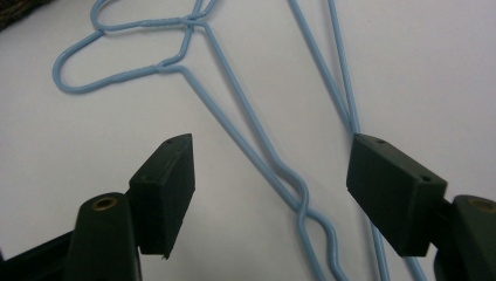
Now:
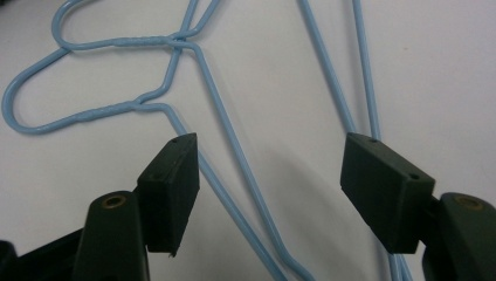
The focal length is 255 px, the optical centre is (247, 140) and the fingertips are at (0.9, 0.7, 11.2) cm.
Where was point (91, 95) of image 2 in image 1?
[122, 63]
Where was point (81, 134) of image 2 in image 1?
[115, 91]
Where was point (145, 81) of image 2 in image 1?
[165, 51]
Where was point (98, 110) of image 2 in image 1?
[129, 72]
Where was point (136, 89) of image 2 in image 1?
[158, 57]
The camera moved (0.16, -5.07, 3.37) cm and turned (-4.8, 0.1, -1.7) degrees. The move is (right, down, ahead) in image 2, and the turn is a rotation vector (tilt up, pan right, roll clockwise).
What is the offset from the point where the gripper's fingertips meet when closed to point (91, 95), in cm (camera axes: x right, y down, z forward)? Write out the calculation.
In image 1: (122, 63)
Lens distortion: small
With the camera's turn undone = (122, 63) rotated by (4.8, -0.1, 1.7) degrees = (120, 35)
Shift in y = 35 − 95 = -60 px
Pixels from centre = 35 − 140 = -105 px
Depth = (focal length × move down − pixels from centre × move ahead) / shift = (255 × (-5.07) − (-105) × 3.37) / (-60) = (-1292.85 − (-353.85)) / (-60) = -939 / (-60) = 15.7 cm
Right of the camera = (x − centre x) × depth / focal length = (91 − 247) × 15.7 / 255 = -9.6 cm
Down from the camera = (y − centre y) × depth / focal length = (95 − 140) × 15.7 / 255 = -2.8 cm
Offset = (right, down, depth) − fingertips = (-9.6, -2.8, 15.7) − (0.9, 0.7, 11.2) = (-10.5, -3.5, 4.5) cm
Would the fingertips close on that exact spot? no
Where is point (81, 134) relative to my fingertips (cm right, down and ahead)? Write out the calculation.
In image 1: (115, 91)
Lens distortion: small
With the camera's turn undone = (115, 91) rotated by (4.8, -0.1, 1.7) degrees = (114, 64)
Shift in y = 64 − 134 = -70 px
Pixels from centre = 64 − 140 = -76 px
Depth = (focal length × move down − pixels from centre × move ahead) / shift = (255 × (-5.07) − (-76) × 3.37) / (-70) = (-1292.85 − (-256.12)) / (-70) = -1036.73 / (-70) = 14.8 cm
Right of the camera = (x − centre x) × depth / focal length = (81 − 247) × 14.8 / 255 = -9.6 cm
Down from the camera = (y − centre y) × depth / focal length = (134 − 140) × 14.8 / 255 = -0.3 cm
Offset = (right, down, depth) − fingertips = (-9.6, -0.3, 14.8) − (0.9, 0.7, 11.2) = (-10.5, -1.0, 3.6) cm
Would the fingertips close on that exact spot? no
